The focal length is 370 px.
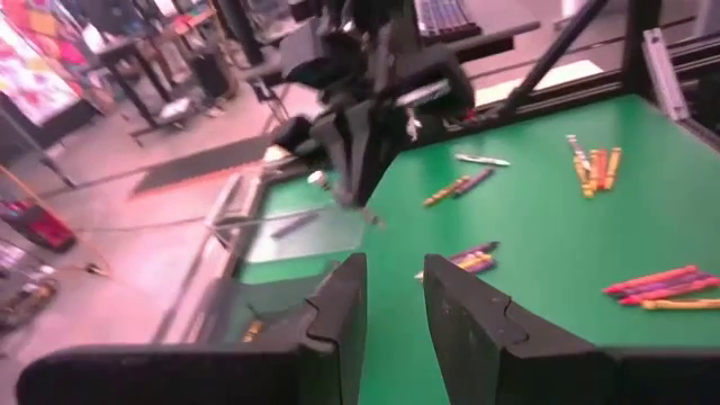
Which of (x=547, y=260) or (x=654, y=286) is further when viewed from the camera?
(x=547, y=260)

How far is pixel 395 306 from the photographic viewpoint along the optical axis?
0.461 m

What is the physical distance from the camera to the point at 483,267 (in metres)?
0.459

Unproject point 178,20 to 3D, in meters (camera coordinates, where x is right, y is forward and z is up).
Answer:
(-2.142, 4.178, 2.142)

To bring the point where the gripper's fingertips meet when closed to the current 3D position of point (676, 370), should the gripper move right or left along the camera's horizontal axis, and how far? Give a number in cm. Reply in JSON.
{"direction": "right", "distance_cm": 2.1}

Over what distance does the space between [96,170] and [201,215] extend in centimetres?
228.7

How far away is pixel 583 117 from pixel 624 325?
1.330 feet

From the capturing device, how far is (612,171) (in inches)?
20.07

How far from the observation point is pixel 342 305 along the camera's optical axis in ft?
0.234

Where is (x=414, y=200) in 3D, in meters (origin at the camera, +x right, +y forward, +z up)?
(0.085, 0.603, 0.008)

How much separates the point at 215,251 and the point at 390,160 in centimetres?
208.6

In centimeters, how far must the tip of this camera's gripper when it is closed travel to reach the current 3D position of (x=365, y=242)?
46.0

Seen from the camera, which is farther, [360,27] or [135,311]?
[135,311]

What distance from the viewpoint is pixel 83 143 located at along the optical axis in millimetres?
5007

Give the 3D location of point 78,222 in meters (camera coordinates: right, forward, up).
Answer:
(-2.432, 3.075, -0.140)

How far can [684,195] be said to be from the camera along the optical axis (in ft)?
1.480

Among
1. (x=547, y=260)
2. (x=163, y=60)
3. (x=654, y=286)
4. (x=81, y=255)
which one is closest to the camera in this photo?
(x=654, y=286)

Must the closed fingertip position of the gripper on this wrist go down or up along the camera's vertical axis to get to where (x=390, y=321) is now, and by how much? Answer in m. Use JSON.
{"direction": "down", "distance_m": 0.123}

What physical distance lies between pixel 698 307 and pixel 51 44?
605.0 centimetres

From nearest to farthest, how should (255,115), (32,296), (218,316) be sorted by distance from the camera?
(218,316)
(32,296)
(255,115)

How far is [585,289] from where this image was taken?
1.312 ft

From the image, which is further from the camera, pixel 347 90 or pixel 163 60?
pixel 163 60

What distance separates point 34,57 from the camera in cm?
432.1

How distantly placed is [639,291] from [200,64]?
438.3 cm

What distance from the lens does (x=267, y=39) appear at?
1.130m

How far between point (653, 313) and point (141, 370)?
458 mm

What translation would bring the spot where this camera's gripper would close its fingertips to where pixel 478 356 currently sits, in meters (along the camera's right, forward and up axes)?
(0.012, -0.041, -0.009)
